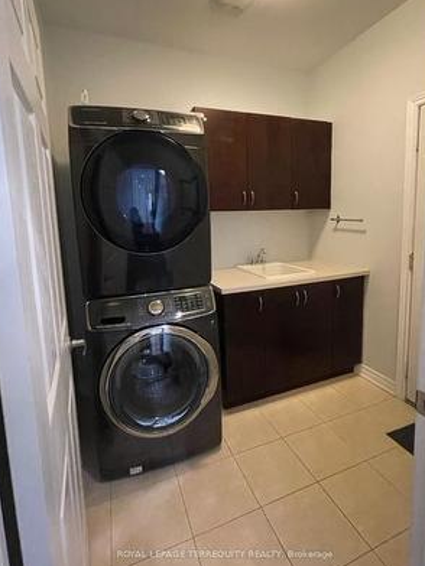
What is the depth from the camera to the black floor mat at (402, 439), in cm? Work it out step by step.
Edges: (412, 422), (411, 455)
True size parallel to the image plane ≈ 19.9 cm
Apparent size = √((412 − 411)² + (455 − 422)²) = 33 px
Focal length ≈ 320 px
Distance = focal length × true size ÷ apparent size = 320 × 19.9 ÷ 33 = 193.0 cm
